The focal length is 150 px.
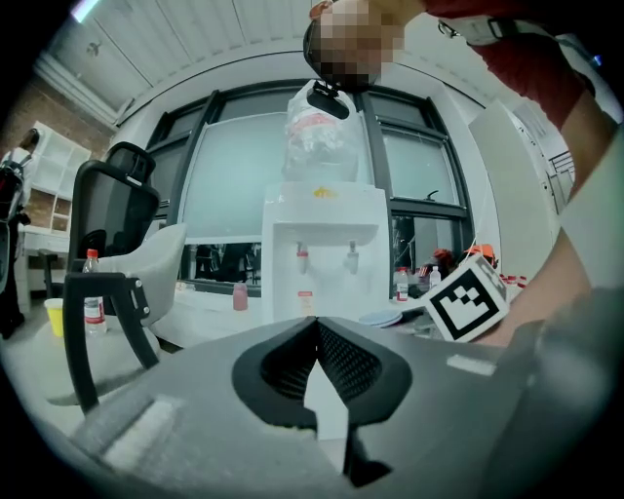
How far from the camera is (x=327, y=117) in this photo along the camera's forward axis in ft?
1.235

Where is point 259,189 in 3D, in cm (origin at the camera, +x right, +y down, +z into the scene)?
(-40.2, -43.8, 104.3)

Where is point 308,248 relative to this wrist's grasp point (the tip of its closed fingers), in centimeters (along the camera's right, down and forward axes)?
(-1.7, -5.1, 24.0)

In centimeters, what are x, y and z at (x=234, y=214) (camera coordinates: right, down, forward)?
(-59.8, -24.5, 103.5)

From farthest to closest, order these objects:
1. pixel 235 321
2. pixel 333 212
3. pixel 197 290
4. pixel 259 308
pixel 197 290 > pixel 259 308 > pixel 235 321 > pixel 333 212

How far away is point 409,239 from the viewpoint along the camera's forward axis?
3.870 feet

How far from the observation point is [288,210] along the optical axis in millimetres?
321

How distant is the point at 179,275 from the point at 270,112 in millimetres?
1760

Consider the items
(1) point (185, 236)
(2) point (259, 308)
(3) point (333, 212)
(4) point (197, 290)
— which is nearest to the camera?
(3) point (333, 212)

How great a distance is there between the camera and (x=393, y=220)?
1.134 meters

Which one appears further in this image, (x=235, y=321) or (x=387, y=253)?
(x=235, y=321)

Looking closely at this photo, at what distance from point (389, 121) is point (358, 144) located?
1063 mm

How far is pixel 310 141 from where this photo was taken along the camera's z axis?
376mm

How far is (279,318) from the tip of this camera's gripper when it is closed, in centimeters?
25.2

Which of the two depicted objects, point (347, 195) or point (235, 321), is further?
point (235, 321)

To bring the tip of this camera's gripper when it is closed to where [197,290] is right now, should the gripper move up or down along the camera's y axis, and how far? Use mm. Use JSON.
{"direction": "down", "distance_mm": 293}

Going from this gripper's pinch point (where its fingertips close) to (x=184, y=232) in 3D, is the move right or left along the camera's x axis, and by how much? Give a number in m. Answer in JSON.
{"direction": "left", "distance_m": 0.408}

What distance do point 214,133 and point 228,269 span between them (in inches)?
53.62

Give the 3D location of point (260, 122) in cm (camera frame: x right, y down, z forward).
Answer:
(-48.3, -116.7, 108.5)

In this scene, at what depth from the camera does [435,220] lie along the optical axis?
3.869 ft

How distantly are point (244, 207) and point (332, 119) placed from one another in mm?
886

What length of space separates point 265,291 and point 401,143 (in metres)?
1.590

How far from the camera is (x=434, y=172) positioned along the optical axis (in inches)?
41.30

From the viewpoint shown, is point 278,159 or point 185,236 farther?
point 278,159

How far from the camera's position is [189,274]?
1.084 meters

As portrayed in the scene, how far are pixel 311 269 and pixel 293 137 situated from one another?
1.348 ft

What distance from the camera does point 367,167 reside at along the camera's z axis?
104.6cm
